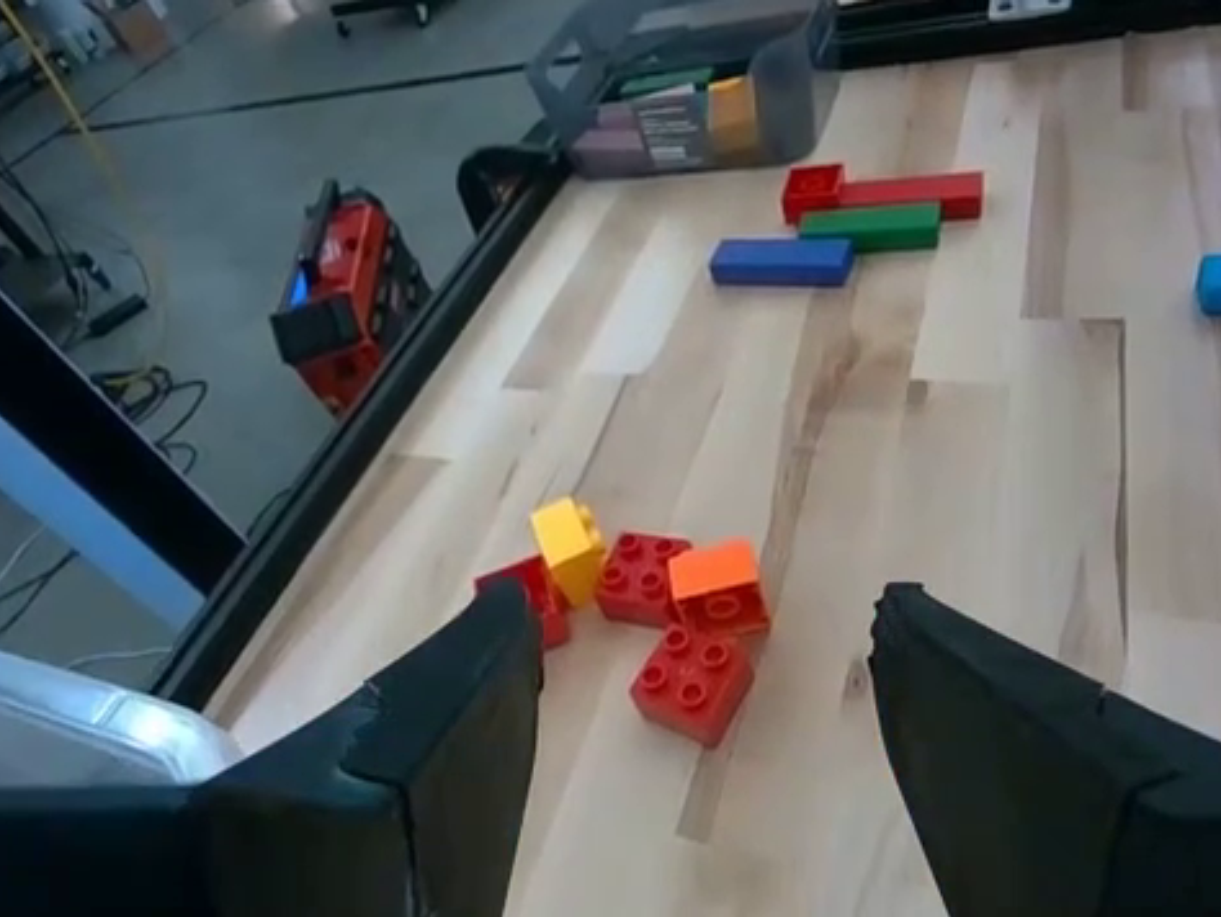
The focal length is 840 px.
The way the orange block @ (709, 570) must go, vertically in the frame, to land at the blue bar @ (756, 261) is up.
In image terms, the vertical direction the blue bar must move to reach the long red block @ (691, 683) is down.
toward the blue bar, the camera-relative depth direction for the orange block @ (709, 570): farther
the blue bar is the destination; in depth from the camera, the long red block @ (691, 683) goes farther
